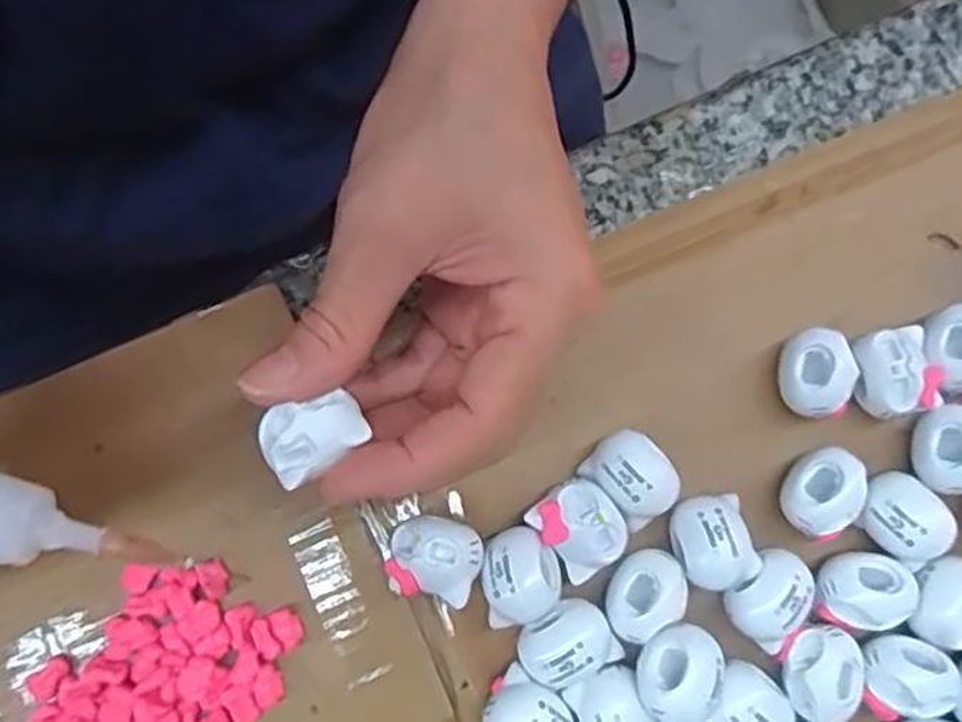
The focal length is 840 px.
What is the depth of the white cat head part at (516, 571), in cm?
23.8
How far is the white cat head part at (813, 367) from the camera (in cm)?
24.7
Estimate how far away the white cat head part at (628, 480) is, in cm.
24.1
